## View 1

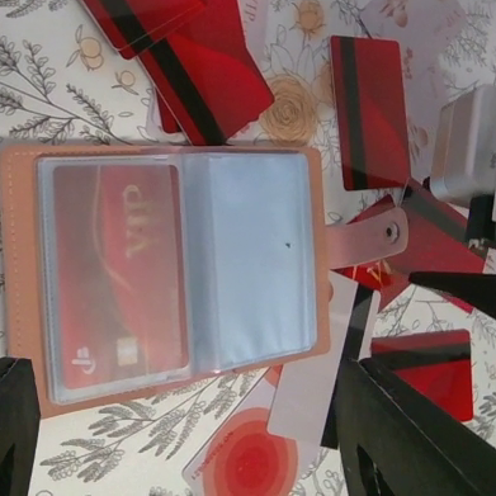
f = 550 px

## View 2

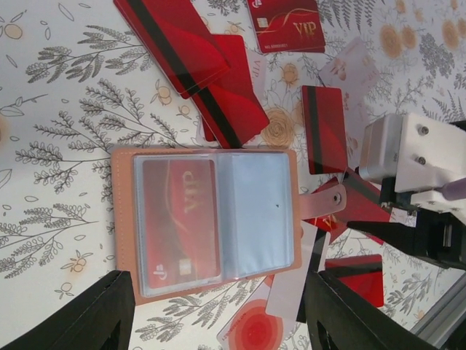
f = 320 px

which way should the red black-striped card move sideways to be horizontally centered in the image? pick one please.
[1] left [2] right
1
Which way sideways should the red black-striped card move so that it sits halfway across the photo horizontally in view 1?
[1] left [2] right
1
